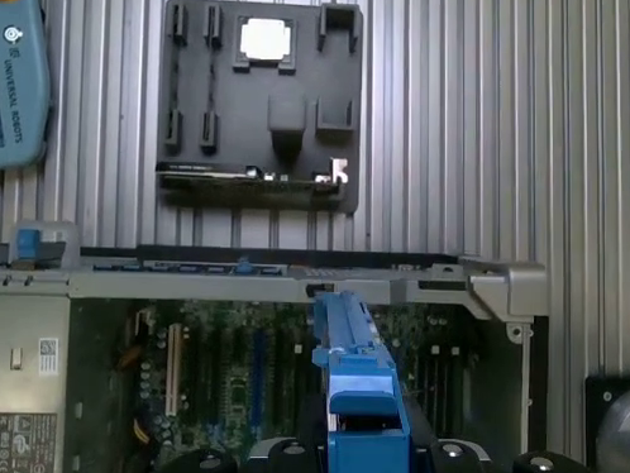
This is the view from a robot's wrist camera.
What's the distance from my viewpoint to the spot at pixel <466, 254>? 20.9 in
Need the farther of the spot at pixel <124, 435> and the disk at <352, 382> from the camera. the spot at pixel <124, 435>
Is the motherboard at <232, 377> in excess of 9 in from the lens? yes
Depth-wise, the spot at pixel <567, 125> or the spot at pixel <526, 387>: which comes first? the spot at pixel <526, 387>
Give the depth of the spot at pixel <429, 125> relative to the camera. 20.8 in
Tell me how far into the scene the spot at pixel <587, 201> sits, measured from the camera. 21.3 in
